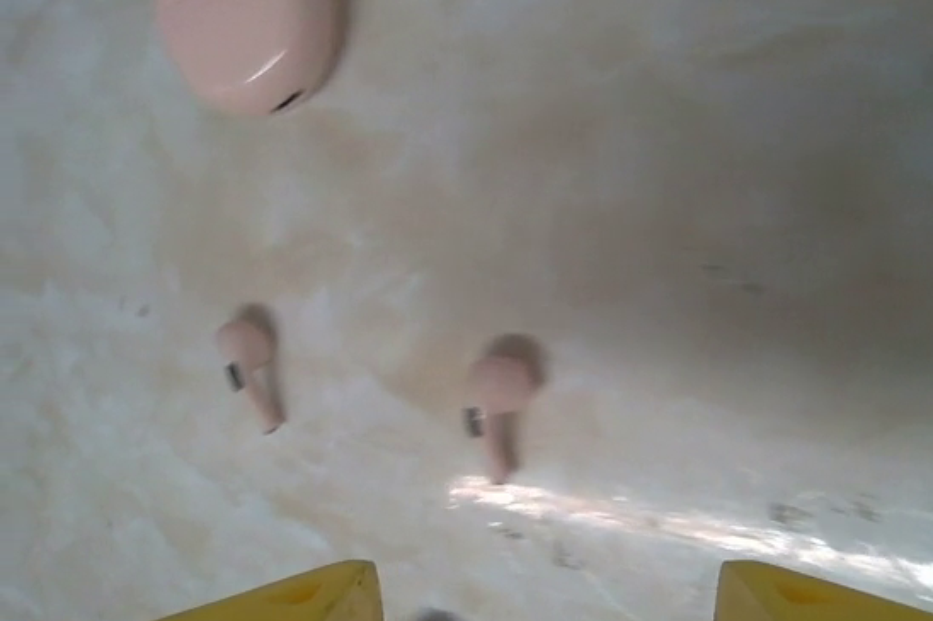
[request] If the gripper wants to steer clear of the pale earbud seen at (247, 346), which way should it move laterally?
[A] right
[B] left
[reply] A
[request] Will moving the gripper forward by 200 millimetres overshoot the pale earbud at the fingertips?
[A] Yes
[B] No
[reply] A
